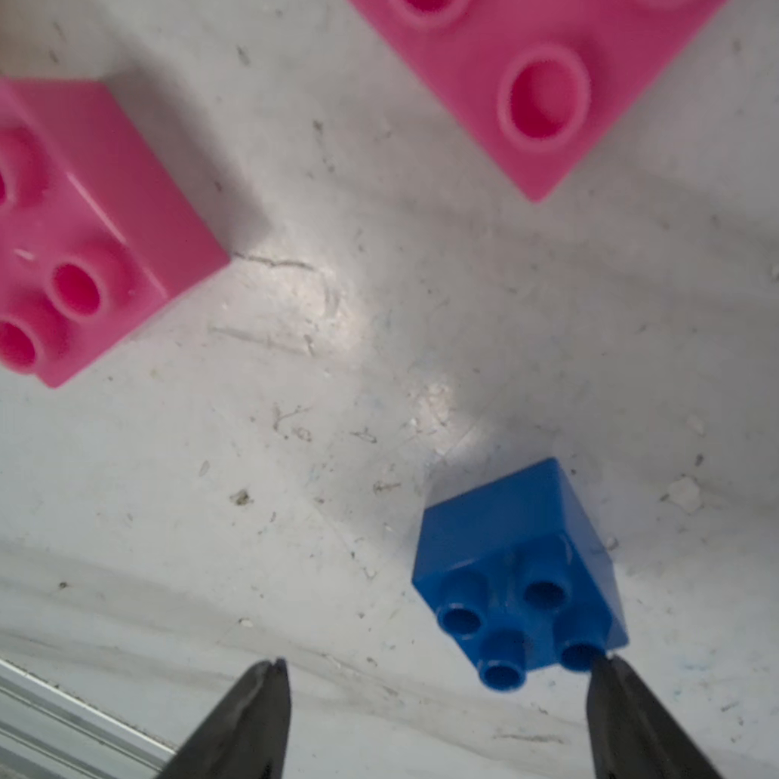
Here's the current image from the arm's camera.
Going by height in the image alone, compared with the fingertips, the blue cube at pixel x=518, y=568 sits higher.
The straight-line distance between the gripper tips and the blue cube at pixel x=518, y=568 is 2.9cm.
